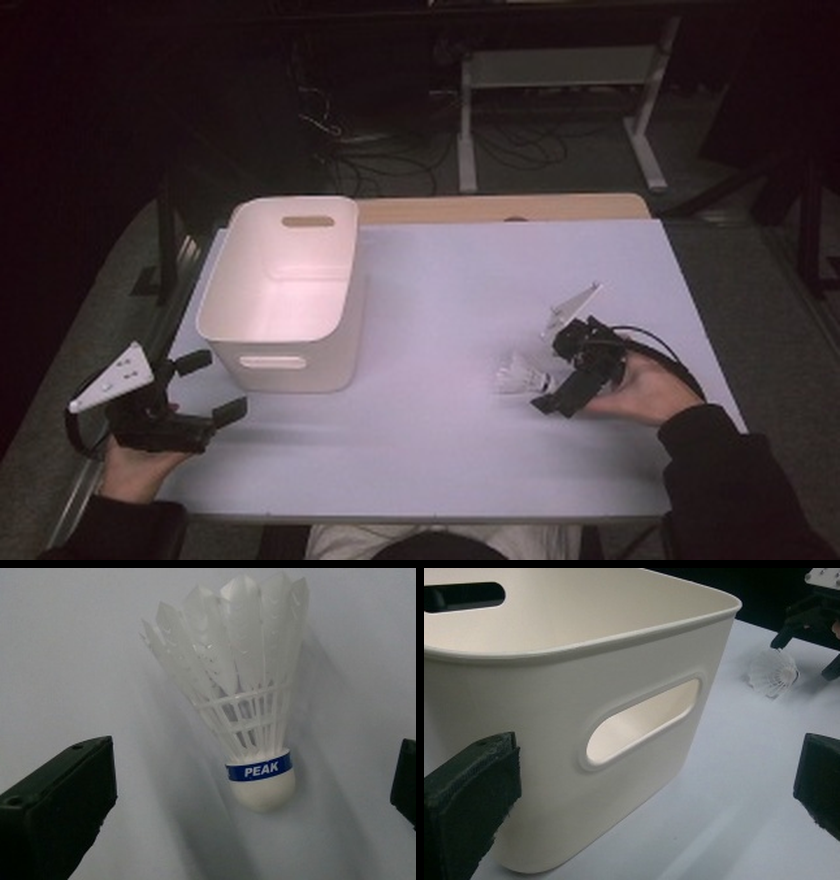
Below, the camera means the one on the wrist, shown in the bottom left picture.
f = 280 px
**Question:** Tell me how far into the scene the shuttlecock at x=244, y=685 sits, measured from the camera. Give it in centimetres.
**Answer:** 9.0cm or so.

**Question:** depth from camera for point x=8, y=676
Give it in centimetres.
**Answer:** The camera is 14.7cm from point x=8, y=676.

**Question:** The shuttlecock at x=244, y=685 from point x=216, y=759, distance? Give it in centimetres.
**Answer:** 4.6cm

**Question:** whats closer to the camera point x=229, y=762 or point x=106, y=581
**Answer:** It's point x=229, y=762.

